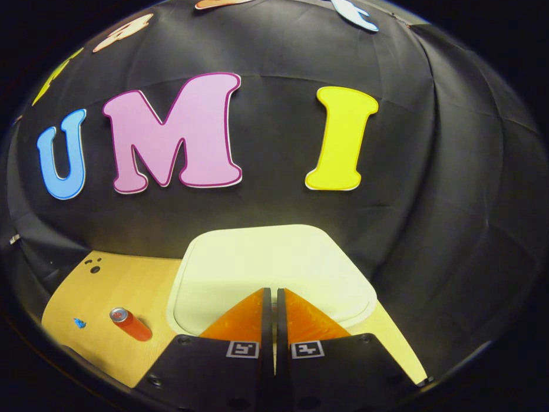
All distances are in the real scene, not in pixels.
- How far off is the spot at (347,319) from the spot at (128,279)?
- Close to 71.5 cm.
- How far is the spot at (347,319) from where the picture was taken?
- 13.0 cm or so.
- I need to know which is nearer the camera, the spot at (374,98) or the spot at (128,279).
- The closer one is the spot at (374,98).
